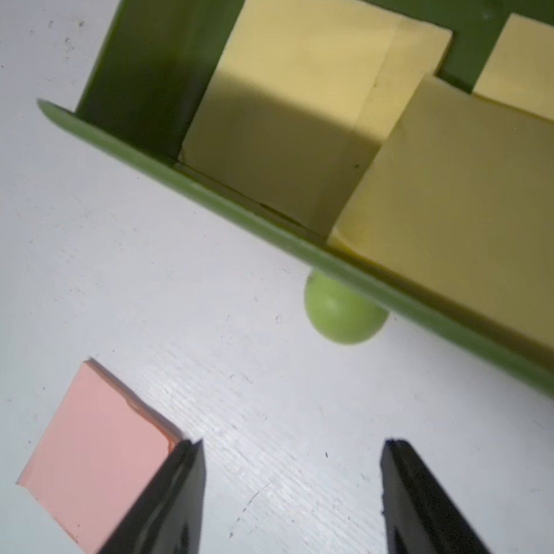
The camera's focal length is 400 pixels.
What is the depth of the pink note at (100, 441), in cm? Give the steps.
Physical size ≈ 8.4 cm
Opposite edges: (47, 511), (137, 395)
Size in the image = sqrt((137 - 47)^2 + (511 - 395)^2) = 147 px
Depth = focal length * physical size / size in the image = 400 * 8.4 / 147 = 22.9 cm
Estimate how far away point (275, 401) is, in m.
0.208
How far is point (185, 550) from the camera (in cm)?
8.4
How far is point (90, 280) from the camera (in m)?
0.245
